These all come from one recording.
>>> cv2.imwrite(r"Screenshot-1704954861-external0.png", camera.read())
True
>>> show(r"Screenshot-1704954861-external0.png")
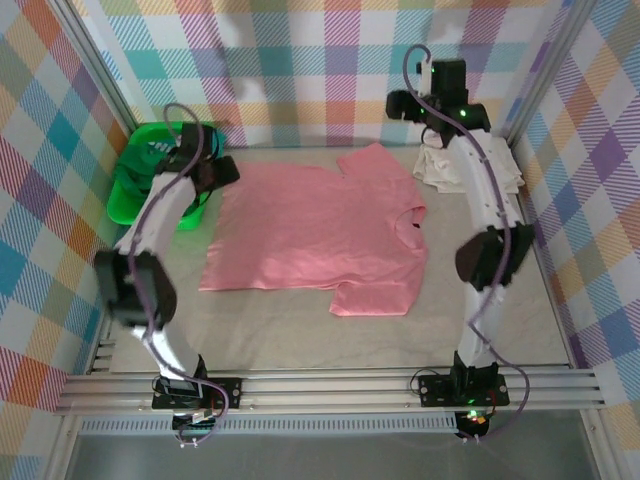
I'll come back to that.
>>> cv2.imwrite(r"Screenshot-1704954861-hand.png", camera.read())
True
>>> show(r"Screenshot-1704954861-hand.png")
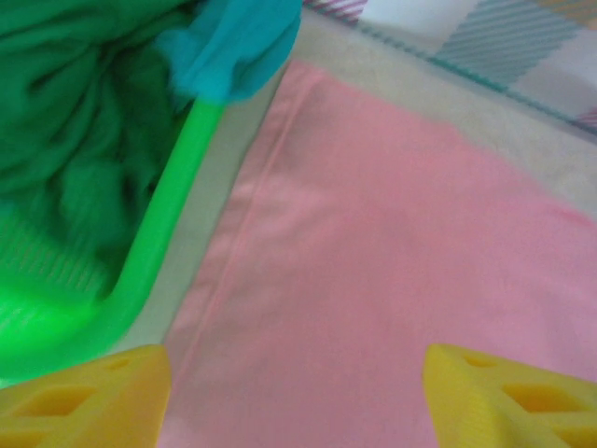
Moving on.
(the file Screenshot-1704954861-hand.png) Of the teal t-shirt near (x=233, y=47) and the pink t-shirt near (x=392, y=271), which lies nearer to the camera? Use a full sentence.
Depth-wise, of the teal t-shirt near (x=233, y=47) and the pink t-shirt near (x=392, y=271), the nearer is the teal t-shirt.

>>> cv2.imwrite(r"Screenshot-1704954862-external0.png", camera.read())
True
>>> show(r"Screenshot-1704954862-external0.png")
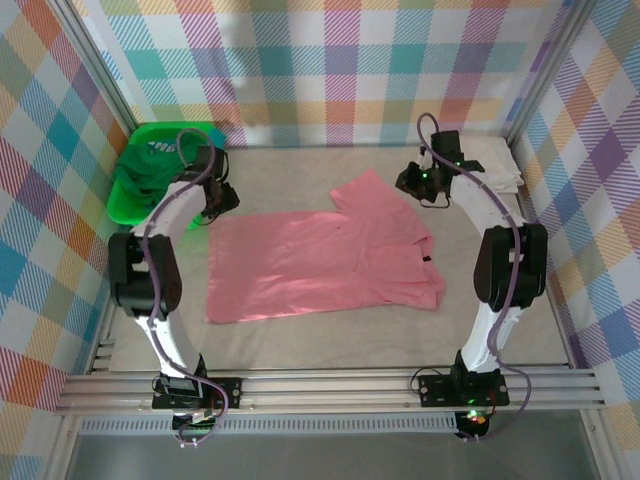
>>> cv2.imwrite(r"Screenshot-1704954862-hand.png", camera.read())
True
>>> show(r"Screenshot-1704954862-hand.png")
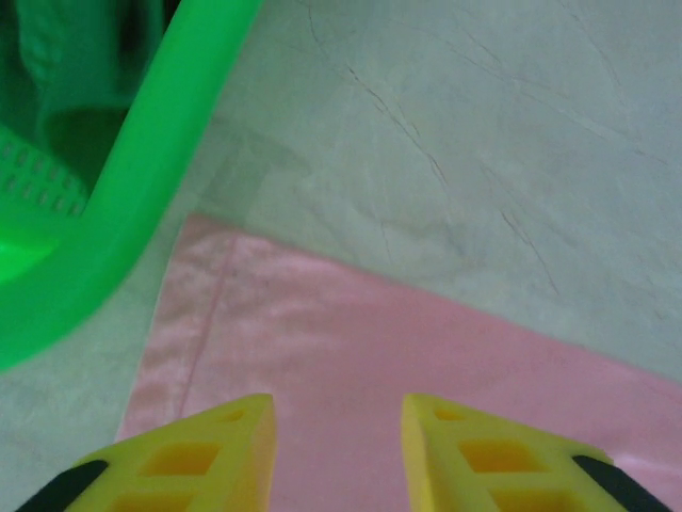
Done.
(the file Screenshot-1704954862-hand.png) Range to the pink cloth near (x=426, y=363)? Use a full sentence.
The range from the camera to the pink cloth near (x=426, y=363) is 8.0 inches.

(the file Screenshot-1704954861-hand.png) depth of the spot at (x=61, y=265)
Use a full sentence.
Measured from the camera, the spot at (x=61, y=265) is 10.2 inches away.

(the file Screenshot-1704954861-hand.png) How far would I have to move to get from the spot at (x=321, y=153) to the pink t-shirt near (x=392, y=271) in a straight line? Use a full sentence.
The straight-line distance between the spot at (x=321, y=153) and the pink t-shirt near (x=392, y=271) is 4.6 inches.

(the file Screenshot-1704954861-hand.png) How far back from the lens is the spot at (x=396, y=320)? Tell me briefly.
The depth of the spot at (x=396, y=320) is 11.9 inches.

